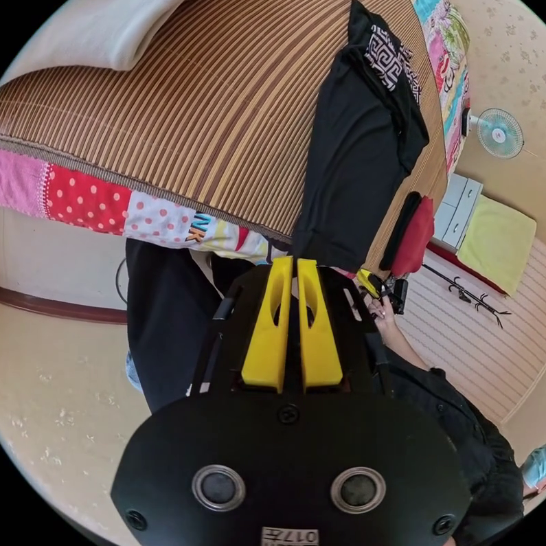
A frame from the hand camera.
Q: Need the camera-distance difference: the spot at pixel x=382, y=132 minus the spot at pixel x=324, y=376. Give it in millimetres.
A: approximately 261 mm
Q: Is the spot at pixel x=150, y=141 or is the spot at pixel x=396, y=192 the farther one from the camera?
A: the spot at pixel x=396, y=192
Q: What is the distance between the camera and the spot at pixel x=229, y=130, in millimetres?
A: approximately 195 mm
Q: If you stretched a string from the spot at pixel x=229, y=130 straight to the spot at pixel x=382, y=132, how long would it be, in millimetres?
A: approximately 358 mm
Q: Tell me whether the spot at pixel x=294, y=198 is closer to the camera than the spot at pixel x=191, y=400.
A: no
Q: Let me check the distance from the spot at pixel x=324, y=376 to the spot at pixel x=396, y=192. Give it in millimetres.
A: approximately 678 mm
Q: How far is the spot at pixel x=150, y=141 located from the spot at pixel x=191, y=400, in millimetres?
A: approximately 231 mm
